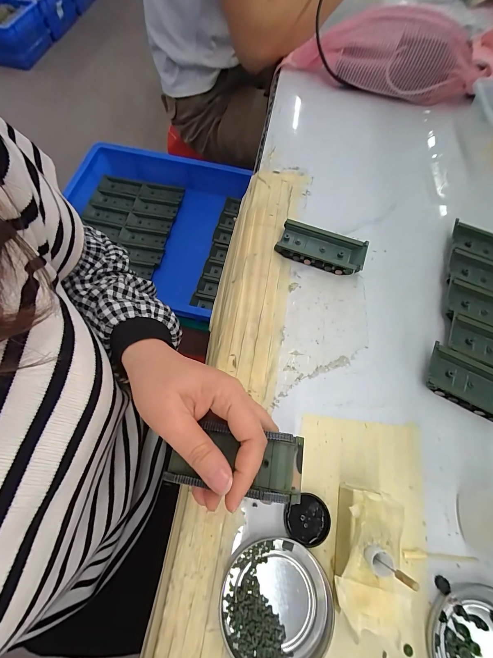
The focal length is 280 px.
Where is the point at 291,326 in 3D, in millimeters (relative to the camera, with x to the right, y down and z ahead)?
(48, -2, 297)

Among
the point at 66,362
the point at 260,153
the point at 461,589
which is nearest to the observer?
the point at 66,362

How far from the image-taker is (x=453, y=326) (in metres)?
0.290

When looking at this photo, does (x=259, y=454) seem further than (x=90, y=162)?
No

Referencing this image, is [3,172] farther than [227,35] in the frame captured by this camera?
No

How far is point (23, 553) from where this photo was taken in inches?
6.07

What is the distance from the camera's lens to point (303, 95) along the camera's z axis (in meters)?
0.516

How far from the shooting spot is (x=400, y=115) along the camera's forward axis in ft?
1.651

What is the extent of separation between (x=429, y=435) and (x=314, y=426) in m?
0.104

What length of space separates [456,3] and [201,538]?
111.5 cm

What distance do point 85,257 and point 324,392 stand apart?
0.920 ft

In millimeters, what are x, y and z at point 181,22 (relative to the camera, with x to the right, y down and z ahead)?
(-129, -616, 578)

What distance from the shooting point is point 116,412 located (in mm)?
221

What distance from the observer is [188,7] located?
544 millimetres

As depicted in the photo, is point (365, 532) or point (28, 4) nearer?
point (365, 532)

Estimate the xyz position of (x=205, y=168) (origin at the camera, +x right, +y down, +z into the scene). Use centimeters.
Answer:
(-8.9, -35.7, 63.6)

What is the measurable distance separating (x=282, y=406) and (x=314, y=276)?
6.06 inches

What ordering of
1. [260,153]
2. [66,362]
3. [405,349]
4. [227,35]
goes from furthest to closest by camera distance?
1. [227,35]
2. [260,153]
3. [405,349]
4. [66,362]

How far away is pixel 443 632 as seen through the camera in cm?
19.9

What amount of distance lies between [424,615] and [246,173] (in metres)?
0.701

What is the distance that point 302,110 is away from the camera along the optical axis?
0.552m

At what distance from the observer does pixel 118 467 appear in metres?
0.271

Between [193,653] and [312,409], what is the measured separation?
7.52 inches
